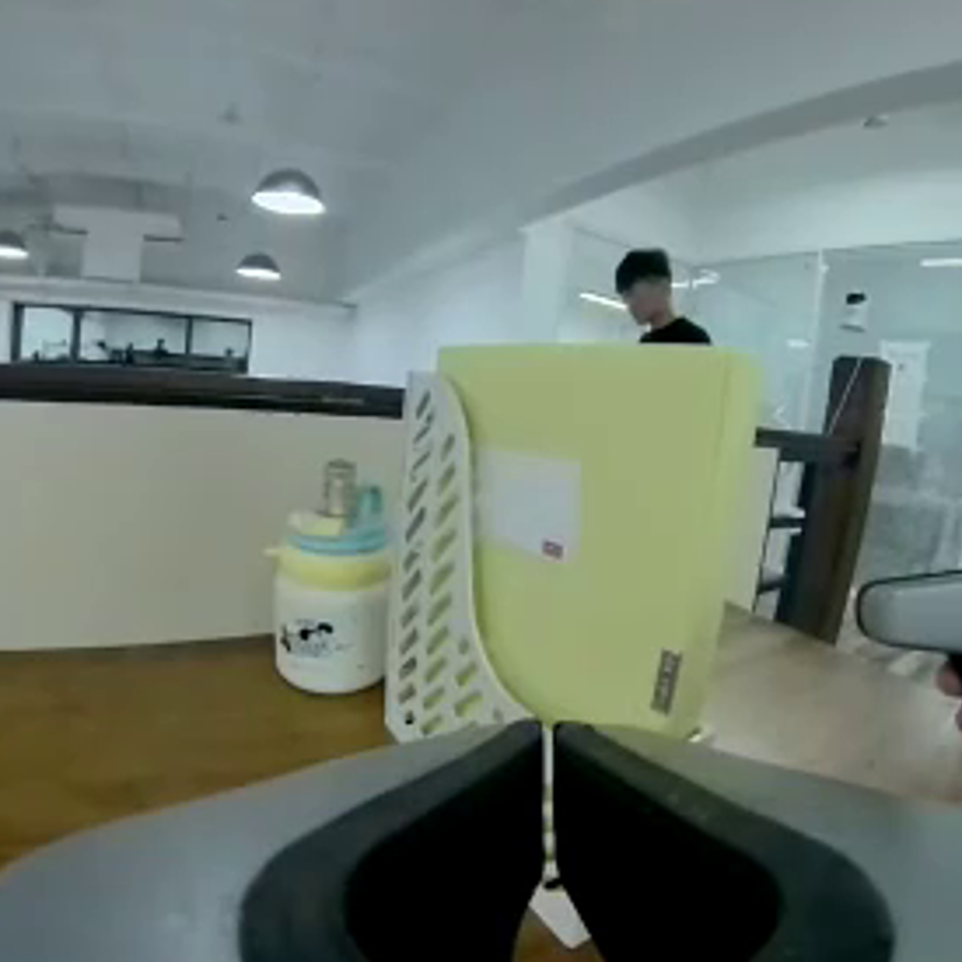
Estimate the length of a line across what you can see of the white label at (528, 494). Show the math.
True span ≈ 5.3 cm
Edge pixels: (528, 456), (528, 550)
Span in the image = 550 - 456 = 94 px
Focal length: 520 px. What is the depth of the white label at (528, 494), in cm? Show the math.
Depth = focal length × true span / span in the image = 520 × 5.3 / 94 = 29.3 cm
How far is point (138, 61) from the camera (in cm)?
256.2
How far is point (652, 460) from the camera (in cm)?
24.2
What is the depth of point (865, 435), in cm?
143.7
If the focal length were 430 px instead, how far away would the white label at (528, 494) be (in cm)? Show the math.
Depth = focal length × true span / span in the image = 430 × 5.3 / 94 = 24.2 cm
